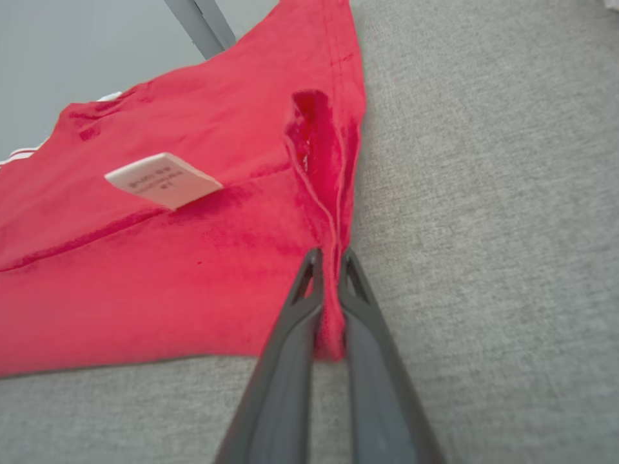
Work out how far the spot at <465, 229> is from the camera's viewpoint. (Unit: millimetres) 101 millimetres.
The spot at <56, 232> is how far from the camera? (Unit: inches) 7.0 inches.
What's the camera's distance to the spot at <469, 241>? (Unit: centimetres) 9.9 centimetres.
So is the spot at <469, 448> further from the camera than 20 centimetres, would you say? No.
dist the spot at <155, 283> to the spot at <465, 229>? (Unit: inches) 4.8 inches.
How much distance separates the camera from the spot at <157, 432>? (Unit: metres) 0.106 metres.
